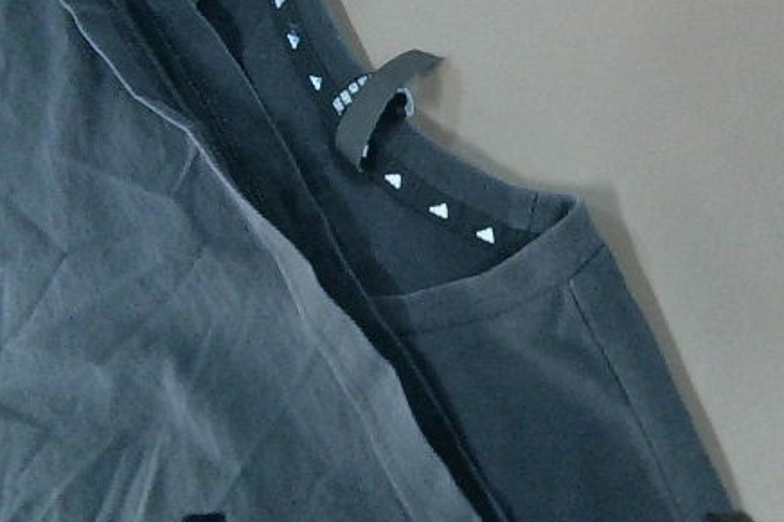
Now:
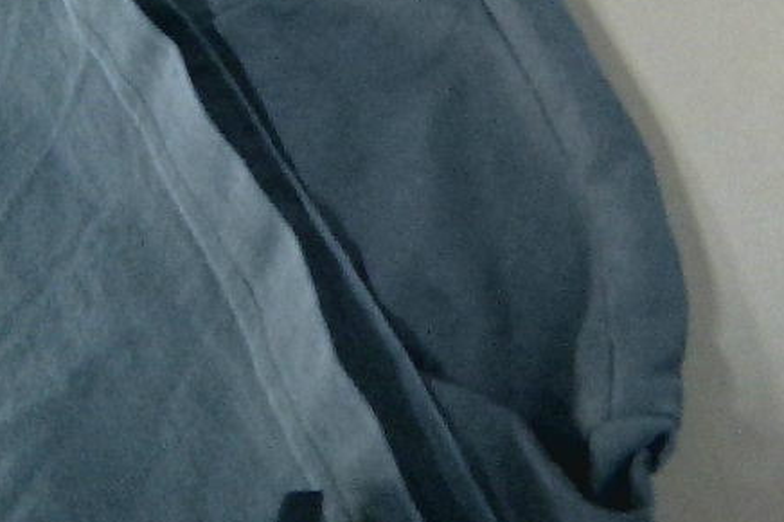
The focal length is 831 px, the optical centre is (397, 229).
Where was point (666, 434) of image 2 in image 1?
out of view
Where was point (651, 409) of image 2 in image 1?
out of view
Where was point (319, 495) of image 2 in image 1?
out of view
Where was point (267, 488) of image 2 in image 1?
out of view
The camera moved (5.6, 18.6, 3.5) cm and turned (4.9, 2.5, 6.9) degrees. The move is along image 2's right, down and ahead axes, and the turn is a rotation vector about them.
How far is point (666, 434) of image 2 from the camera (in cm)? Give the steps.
Same point in image 1: out of view, so can't triangulate
Estimated depth ≈ 14.5 cm
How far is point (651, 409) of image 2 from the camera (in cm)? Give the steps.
Same point in image 1: out of view, so can't triangulate
Estimated depth ≈ 14.6 cm
